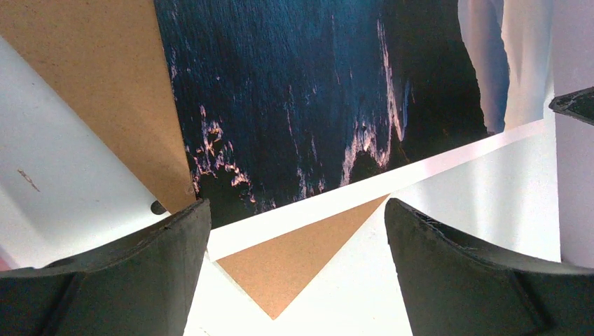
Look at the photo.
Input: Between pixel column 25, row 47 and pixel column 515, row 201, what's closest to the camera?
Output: Pixel column 25, row 47
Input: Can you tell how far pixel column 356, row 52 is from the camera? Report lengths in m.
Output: 0.189 metres
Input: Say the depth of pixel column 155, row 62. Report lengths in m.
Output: 0.132 metres
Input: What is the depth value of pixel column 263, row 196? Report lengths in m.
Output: 0.169 metres
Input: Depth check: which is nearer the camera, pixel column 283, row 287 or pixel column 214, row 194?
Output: Pixel column 214, row 194
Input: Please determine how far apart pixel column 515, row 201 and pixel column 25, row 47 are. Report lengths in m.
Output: 0.424 metres
